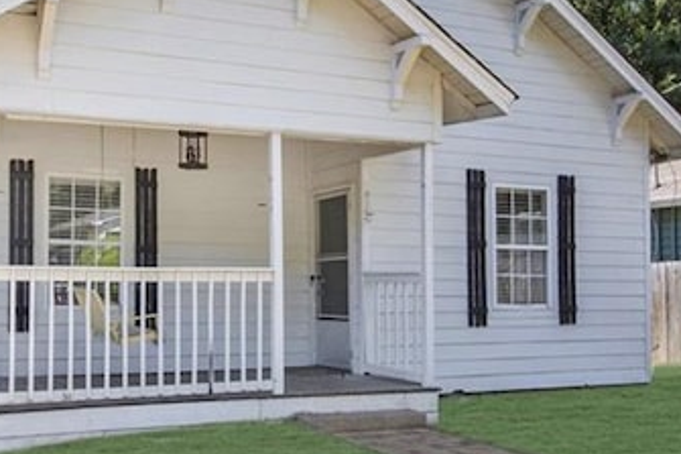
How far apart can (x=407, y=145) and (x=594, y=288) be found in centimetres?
369

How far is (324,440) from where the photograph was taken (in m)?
8.37

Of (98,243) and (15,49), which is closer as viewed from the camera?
(15,49)

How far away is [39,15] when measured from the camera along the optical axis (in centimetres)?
829

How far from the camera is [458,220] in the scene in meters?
12.1

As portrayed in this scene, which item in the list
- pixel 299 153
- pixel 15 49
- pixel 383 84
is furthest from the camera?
pixel 299 153

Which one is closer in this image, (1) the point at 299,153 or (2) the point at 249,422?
(2) the point at 249,422

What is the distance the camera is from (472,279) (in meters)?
12.1

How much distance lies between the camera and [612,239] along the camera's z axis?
43.2 ft

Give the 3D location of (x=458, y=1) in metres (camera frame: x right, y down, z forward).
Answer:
(1.34, -2.57, 12.52)

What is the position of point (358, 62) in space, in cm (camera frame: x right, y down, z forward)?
(16, -146, 977)

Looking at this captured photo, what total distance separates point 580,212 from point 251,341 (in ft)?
13.5

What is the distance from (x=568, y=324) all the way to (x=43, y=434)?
6.52 meters

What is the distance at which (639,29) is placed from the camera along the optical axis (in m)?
31.2

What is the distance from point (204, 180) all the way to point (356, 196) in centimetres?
161

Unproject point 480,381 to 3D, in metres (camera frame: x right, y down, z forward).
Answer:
(1.52, 1.67, 12.21)

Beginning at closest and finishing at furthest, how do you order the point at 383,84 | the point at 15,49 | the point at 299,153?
the point at 15,49
the point at 383,84
the point at 299,153

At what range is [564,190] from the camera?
1268cm

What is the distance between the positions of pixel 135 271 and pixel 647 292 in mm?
7084

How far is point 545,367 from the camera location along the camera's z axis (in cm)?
1262

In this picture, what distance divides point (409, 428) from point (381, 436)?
54 cm

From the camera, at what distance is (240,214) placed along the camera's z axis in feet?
38.8

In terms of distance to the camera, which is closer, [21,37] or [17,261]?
[21,37]
